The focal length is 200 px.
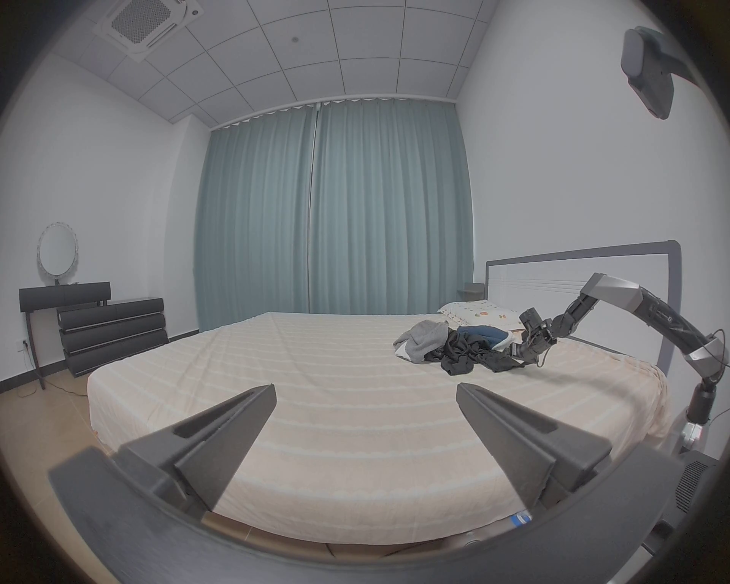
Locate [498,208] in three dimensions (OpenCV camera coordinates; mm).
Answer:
(1113, -690, 1364)

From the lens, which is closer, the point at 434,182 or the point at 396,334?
the point at 396,334

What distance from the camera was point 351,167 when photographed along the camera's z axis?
1854 mm

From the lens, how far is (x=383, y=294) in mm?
1923

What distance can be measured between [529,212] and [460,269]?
0.974 metres

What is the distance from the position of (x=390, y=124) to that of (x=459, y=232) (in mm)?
1448

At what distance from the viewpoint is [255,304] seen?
2.014 m

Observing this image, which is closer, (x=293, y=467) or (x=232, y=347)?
(x=293, y=467)

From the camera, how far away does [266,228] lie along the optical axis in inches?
76.63

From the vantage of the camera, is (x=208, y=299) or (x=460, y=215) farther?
(x=208, y=299)

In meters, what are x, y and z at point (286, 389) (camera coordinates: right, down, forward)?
(-0.217, 0.274, 0.495)

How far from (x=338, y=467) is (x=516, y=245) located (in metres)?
1.589

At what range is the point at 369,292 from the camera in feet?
6.328

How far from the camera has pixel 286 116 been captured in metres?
1.849

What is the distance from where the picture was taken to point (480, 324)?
100.2 cm

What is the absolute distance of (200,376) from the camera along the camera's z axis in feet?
1.608

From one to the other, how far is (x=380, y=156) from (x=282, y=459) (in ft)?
7.694

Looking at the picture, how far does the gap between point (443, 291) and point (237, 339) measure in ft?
5.980

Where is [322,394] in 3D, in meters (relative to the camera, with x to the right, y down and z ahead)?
(-0.112, 0.277, 0.487)

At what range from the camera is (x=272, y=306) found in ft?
6.548

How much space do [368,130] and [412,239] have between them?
134.3 centimetres

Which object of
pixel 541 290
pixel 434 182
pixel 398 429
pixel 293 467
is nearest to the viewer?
pixel 293 467

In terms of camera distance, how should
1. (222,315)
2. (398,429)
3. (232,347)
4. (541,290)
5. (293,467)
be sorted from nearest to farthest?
1. (293,467)
2. (398,429)
3. (232,347)
4. (541,290)
5. (222,315)
